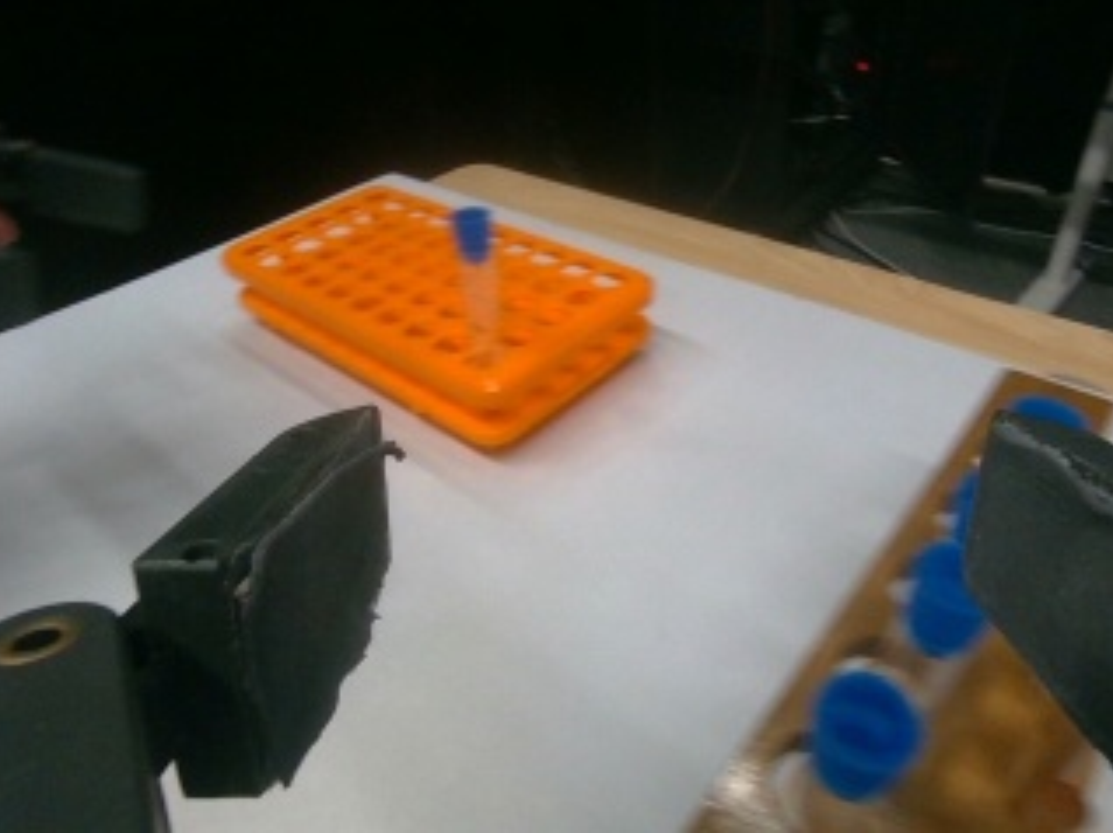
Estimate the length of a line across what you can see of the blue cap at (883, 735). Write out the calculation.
Real size ≈ 1.6 cm
Endpoints: (813, 735), (922, 735)
Apparent size = 922 − 813 = 109 px
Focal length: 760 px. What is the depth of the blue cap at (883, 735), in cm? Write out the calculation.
Depth = focal length × real size / apparent size = 760 × 1.6 / 109 = 11.2 cm
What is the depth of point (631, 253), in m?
0.520
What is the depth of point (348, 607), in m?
0.084
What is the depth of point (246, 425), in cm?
39.5
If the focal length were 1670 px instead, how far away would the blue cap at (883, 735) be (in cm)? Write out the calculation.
Depth = focal length × real size / apparent size = 1670 × 1.6 / 109 = 24.5 cm
